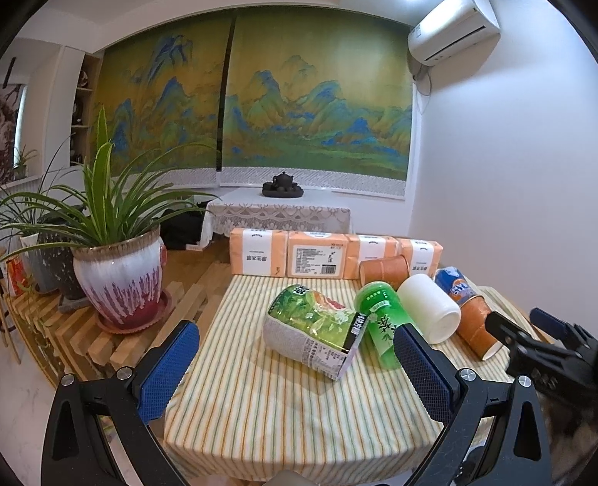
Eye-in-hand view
What's the distance to the potted plant seen at (119, 275) from the camera position, in feet?
About 0.8 feet.
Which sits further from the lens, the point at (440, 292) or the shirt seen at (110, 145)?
Can't see any shirt.
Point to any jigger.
Not visible.
